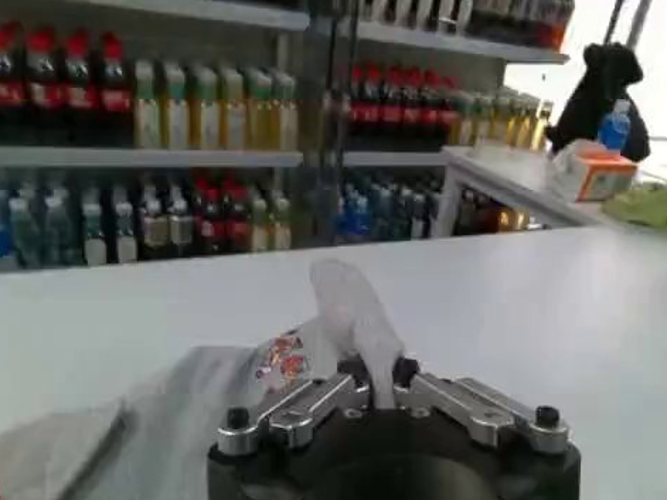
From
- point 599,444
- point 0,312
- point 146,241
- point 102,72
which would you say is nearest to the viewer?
point 599,444

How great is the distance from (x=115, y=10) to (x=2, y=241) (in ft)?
2.31

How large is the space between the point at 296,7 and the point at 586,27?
1.86m

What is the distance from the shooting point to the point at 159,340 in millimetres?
410

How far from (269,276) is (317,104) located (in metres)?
0.82

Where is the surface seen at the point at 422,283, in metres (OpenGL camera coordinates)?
(0.108, -0.041, -0.561)

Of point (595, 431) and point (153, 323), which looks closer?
point (595, 431)

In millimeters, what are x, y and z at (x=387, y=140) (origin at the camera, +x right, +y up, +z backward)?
(171, 344, -1475)

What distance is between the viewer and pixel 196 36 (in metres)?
1.45

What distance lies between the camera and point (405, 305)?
51.3 cm

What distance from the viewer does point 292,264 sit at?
1.862 feet

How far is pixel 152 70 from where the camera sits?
1159mm

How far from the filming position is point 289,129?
1315mm

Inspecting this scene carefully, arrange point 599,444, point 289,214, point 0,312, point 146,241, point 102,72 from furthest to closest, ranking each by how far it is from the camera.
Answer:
point 289,214
point 146,241
point 102,72
point 0,312
point 599,444

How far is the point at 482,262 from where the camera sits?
638 mm

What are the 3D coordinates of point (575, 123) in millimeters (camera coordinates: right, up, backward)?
(748, 389, -1412)

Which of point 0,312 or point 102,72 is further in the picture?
point 102,72

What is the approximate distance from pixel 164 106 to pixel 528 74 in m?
1.41

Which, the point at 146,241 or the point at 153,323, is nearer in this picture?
the point at 153,323

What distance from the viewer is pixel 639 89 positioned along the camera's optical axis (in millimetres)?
2598

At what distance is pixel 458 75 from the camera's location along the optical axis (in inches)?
72.69

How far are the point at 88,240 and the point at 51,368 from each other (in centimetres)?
95.4

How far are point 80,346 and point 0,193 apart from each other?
1043 mm
